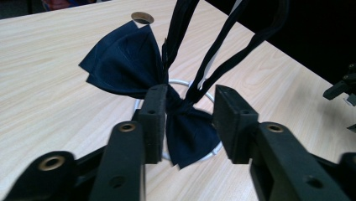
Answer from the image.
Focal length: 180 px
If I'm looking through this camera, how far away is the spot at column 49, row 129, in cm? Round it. 21
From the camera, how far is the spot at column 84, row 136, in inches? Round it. 8
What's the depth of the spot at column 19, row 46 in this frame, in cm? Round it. 27
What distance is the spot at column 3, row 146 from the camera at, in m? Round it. 0.18
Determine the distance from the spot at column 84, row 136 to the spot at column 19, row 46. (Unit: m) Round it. 0.18
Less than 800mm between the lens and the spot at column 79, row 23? yes
